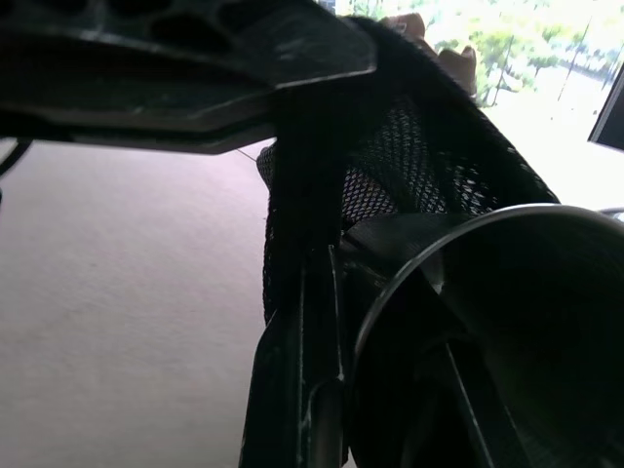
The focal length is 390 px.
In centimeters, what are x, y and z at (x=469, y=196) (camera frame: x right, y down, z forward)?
(3.8, -1.0, 9.0)

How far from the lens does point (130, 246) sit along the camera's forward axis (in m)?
0.242

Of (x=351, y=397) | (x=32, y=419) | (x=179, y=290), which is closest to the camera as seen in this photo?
(x=351, y=397)

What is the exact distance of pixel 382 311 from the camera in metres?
0.063

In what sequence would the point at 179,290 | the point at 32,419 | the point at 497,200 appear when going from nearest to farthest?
the point at 497,200 → the point at 32,419 → the point at 179,290

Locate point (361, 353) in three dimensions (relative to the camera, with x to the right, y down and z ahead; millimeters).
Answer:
(8, 18, 61)

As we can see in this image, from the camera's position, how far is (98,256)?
232 millimetres

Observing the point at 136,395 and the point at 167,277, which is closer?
the point at 136,395

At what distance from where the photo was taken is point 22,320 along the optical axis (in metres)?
0.188

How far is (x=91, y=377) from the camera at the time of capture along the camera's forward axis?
16.6 cm

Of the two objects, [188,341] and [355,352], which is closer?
[355,352]

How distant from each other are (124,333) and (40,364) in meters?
0.035

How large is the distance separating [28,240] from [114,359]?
11.8cm

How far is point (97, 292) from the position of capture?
208 millimetres

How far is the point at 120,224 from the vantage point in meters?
0.259

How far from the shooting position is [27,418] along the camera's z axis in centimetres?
14.9

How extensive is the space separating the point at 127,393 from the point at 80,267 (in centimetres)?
9.6

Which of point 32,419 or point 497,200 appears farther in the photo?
point 32,419

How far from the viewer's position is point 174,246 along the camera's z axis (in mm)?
247

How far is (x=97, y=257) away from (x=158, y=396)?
110 mm

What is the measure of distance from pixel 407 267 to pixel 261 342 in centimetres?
2.7

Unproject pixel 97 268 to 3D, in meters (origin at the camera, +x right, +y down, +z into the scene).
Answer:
(-0.124, 0.018, 0.223)
